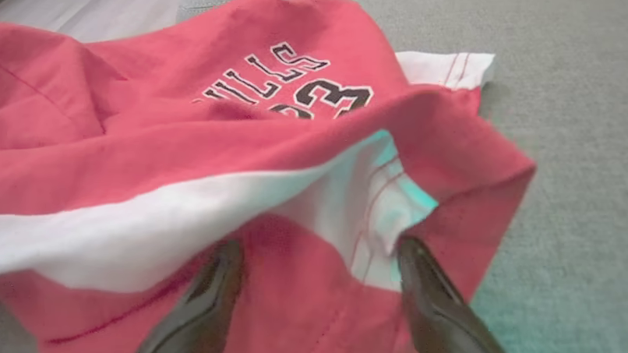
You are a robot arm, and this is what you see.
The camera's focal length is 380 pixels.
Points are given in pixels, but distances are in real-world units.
1. How far is the point at (140,231) located from the point at (404,118)?
7.0 cm.
2. Give the depth of the point at (331,181) relative to the camera.
9.8 cm.
3. Do you think the point at (439,19) or the point at (404,118) is closer to the camera?
The point at (404,118).
4. Which of the point at (84,329) or the point at (248,13) is the shorter distance from the camera?
The point at (84,329).
5. Less than 5.8 cm between the lens and the point at (416,260)?
No.
6. What's the depth of the point at (140,231) in this frame?
9.3 cm.
